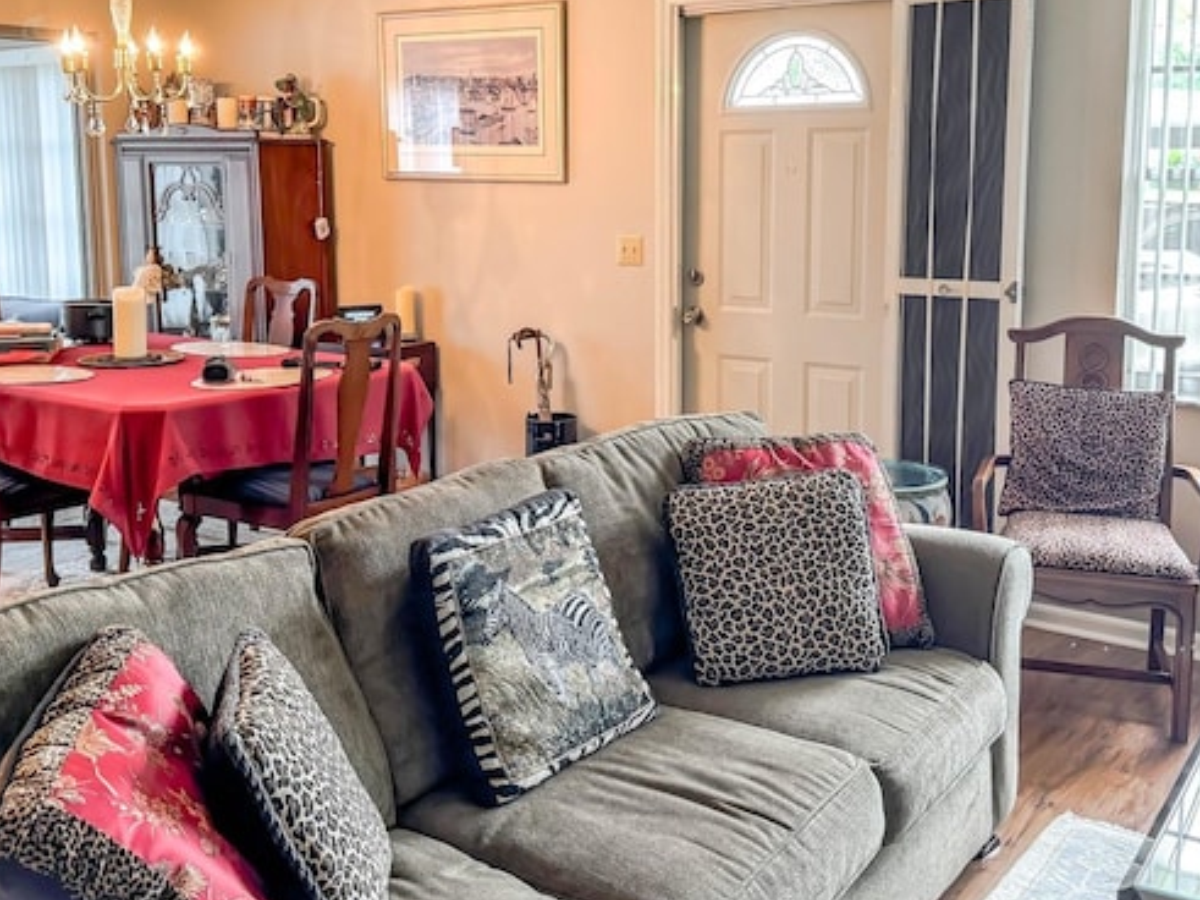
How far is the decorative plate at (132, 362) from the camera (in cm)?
396.2
